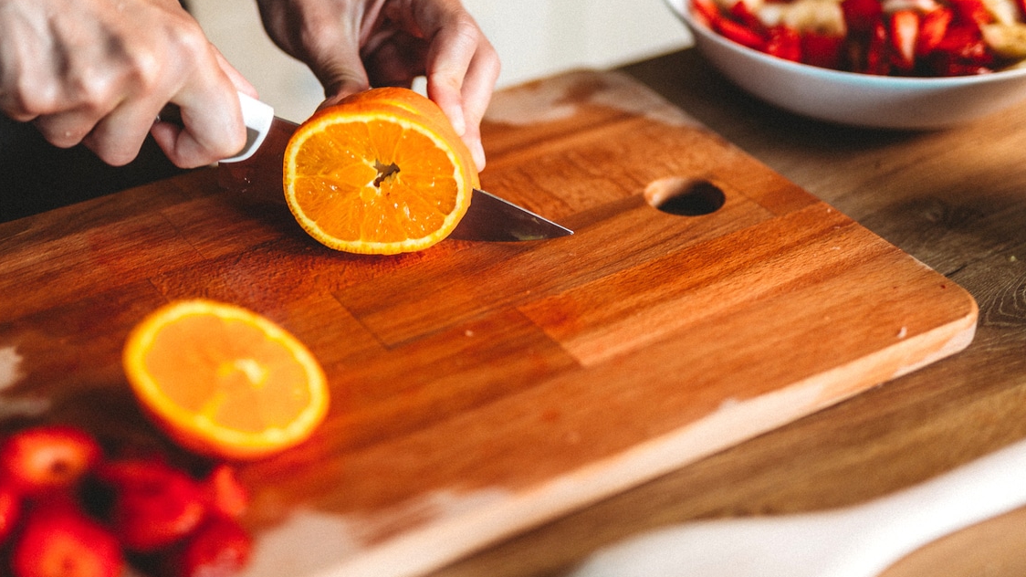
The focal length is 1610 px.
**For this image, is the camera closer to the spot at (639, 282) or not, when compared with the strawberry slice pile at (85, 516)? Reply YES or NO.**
NO

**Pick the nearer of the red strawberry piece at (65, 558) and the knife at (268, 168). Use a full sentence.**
Looking at the red strawberry piece at (65, 558) and the knife at (268, 168), what sits nearer the lens is the red strawberry piece.

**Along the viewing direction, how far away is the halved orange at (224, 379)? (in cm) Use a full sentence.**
The distance from the camera to the halved orange at (224, 379) is 54.8 cm.

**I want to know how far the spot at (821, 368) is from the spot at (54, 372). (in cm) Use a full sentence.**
The spot at (821, 368) and the spot at (54, 372) sit about 28.1 cm from each other.

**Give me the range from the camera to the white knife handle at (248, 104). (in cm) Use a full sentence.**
The white knife handle at (248, 104) lies at roughly 65.2 cm from the camera.

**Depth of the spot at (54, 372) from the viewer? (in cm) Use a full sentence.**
As far as I can tell, the spot at (54, 372) is 59.5 cm from the camera.

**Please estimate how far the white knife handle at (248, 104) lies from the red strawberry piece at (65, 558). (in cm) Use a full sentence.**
The distance of the white knife handle at (248, 104) from the red strawberry piece at (65, 558) is about 22.1 cm.

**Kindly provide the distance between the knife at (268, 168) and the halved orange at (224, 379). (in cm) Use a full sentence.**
In the real scene, the knife at (268, 168) and the halved orange at (224, 379) are separated by 15.6 cm, point to point.

